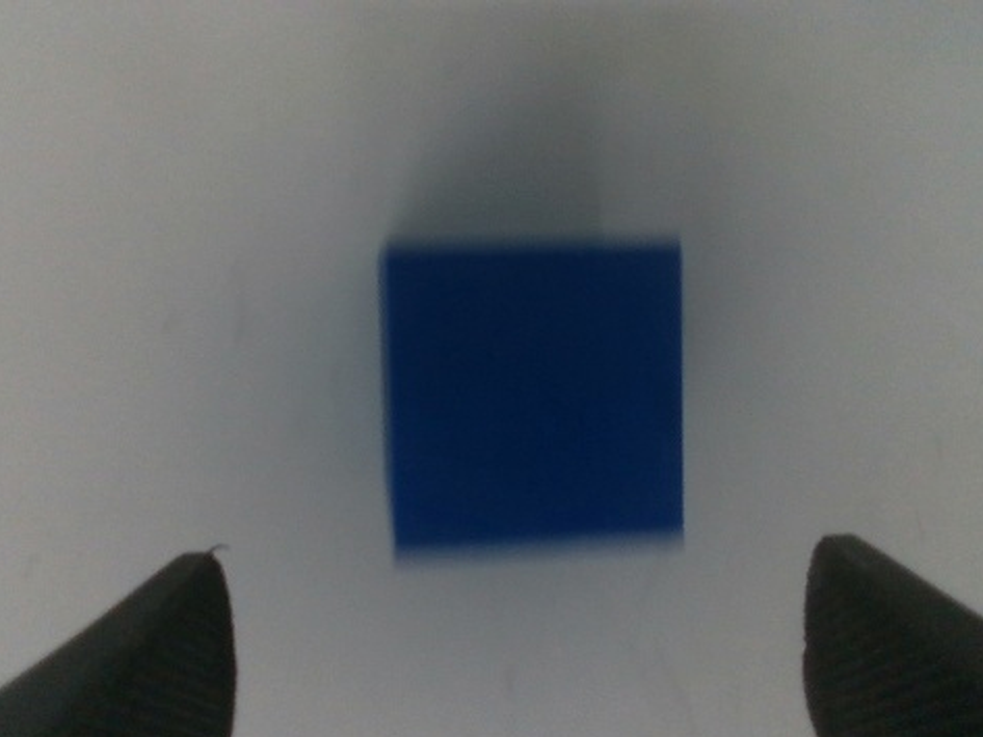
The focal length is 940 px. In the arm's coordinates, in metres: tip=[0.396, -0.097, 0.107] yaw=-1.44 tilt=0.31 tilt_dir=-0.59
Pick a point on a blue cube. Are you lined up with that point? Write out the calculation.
Blue cube: pixel (535, 395)
Spot straight below the gripper: (458, 525)
Gap right in the picture ≈ 0.014 m
Gap up in the picture ≈ 0.021 m
Picture right, in the arm's axes = (cos(yaw), sin(yaw)) = (cos(-1.44), sin(-1.44)) = (0.130, -0.991)
Picture up, in the arm's axes = (-sin(yaw), cos(yaw)) = (0.991, 0.130)
Move = gap right × picture right + gap up × picture up = 0.014 × (0.130, -0.991) + 0.021 × (0.991, 0.130) = (0.023, -0.011) m
Goal = tip + move = (0.396, -0.097) + (0.023, -0.011) = (0.419, -0.108) m
Distance to move = √(0.023² + (-0.011)²) = 0.025 m
Lined up (within 0.02 m)? 0.025 ≥ 0.02, so no
